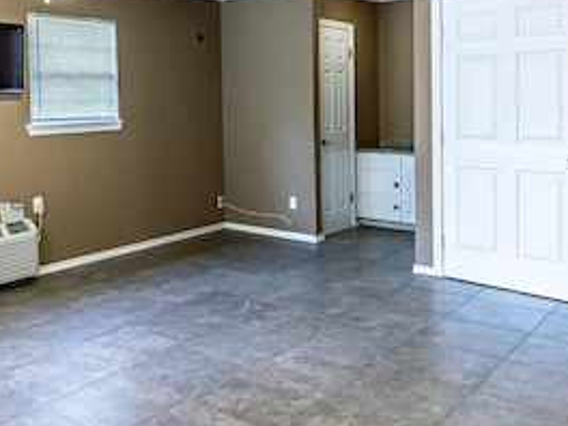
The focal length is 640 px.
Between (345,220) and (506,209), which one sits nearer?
(506,209)

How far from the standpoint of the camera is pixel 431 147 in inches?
199

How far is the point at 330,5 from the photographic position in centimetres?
615

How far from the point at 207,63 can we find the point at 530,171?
125 inches

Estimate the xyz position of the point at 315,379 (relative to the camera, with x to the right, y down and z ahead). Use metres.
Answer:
(0.13, 0.79, 3.32)

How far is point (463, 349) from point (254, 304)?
1.32 metres

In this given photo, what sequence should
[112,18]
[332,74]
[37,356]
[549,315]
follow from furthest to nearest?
1. [332,74]
2. [112,18]
3. [549,315]
4. [37,356]

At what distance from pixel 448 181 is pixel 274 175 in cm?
187

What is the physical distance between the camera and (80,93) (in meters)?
5.11

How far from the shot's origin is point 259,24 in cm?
615

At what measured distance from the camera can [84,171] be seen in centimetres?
521

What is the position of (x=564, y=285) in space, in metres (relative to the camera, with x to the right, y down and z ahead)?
(1.80, 0.43, 4.64)

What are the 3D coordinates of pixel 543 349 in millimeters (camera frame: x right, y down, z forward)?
(1348, 694, 3819)

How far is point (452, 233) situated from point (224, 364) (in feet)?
7.62

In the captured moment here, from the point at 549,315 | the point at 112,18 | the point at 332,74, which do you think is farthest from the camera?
the point at 332,74

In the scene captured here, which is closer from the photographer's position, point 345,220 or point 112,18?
point 112,18

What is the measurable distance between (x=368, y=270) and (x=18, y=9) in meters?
3.41

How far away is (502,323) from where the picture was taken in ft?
13.8

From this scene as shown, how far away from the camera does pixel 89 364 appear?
3.37m

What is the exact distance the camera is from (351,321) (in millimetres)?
4136

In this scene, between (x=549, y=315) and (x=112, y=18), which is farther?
(x=112, y=18)

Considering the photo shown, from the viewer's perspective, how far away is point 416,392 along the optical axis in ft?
10.6

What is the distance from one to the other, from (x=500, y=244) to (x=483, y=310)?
66 centimetres
